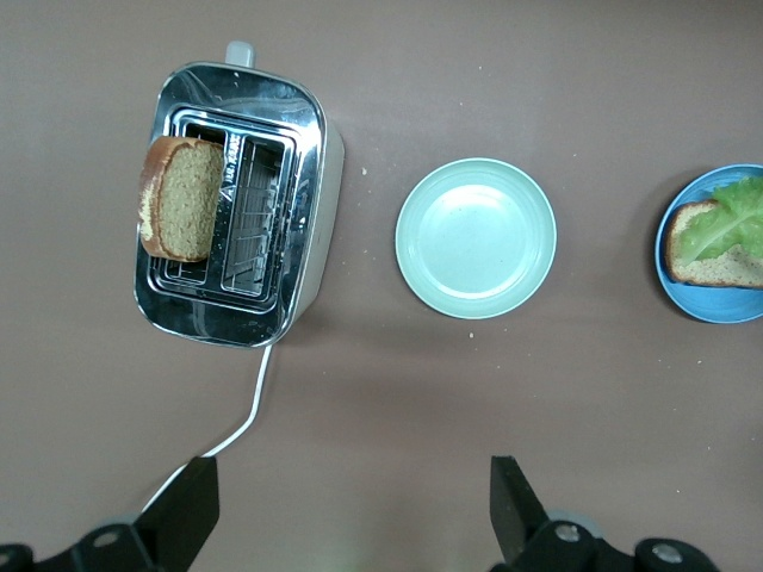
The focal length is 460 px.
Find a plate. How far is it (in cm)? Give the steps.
Location: (475, 232)
Edges: (396, 238), (556, 238)
Size in pixels = 556 - 396 = 160 px
True size ≈ 19.8 cm
Distance = focal length × true size / size in pixels = 460 × 19.8 / 160 = 56.9 cm
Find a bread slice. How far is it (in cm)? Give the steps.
Location: (181, 178)
Edges: (168, 258), (187, 138)
Size in pixels = √((187 - 168)² + (258 - 138)²) = 121 px
True size ≈ 10.0 cm
Distance = focal length × true size / size in pixels = 460 × 10.0 / 121 = 38.0 cm
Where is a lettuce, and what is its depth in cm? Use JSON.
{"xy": [732, 223], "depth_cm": 56.1}
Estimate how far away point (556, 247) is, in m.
0.60
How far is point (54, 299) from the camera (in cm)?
61.0
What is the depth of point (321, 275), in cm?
57.0
